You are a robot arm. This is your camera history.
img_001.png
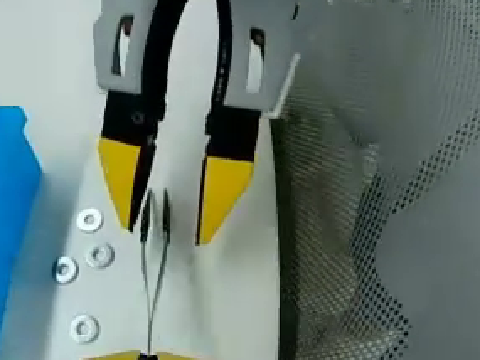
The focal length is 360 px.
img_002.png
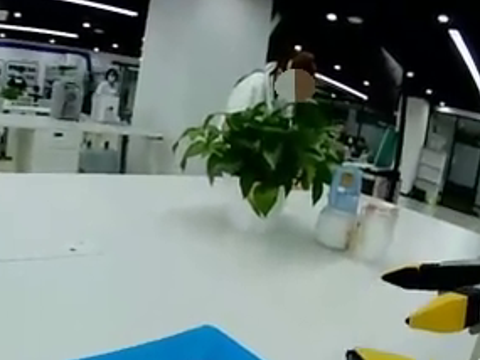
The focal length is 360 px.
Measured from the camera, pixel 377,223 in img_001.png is 8.4 inches away.
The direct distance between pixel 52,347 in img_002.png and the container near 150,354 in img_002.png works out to 4.6 inches.
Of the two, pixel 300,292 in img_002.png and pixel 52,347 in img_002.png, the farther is pixel 300,292 in img_002.png.
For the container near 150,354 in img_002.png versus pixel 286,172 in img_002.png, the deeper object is pixel 286,172 in img_002.png.
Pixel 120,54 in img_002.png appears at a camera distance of 201.5 inches.
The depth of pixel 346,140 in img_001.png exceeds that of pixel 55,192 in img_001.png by 1.4 inches.
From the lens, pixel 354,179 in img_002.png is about 33.4 inches away.
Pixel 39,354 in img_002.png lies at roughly 11.5 inches from the camera.
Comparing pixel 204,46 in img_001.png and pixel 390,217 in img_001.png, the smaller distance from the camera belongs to pixel 390,217 in img_001.png.
